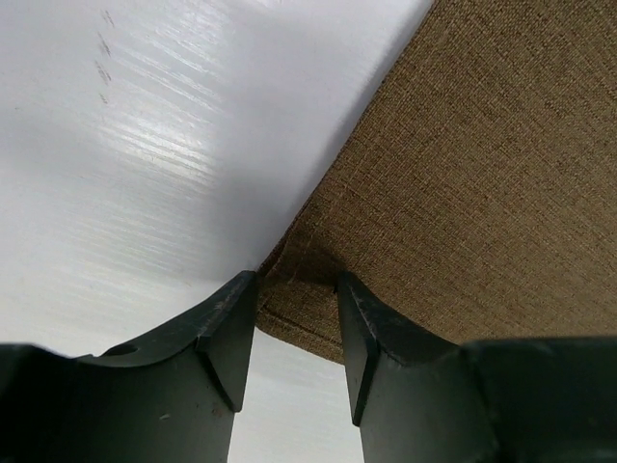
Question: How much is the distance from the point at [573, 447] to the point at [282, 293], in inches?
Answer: 5.1 inches

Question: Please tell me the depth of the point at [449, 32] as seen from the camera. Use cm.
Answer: 11.4 centimetres

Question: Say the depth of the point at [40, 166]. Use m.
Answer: 0.125 metres

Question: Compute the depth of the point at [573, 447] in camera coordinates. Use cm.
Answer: 2.9 centimetres

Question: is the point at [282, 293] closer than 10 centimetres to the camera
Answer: nope

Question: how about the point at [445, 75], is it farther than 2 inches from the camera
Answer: yep

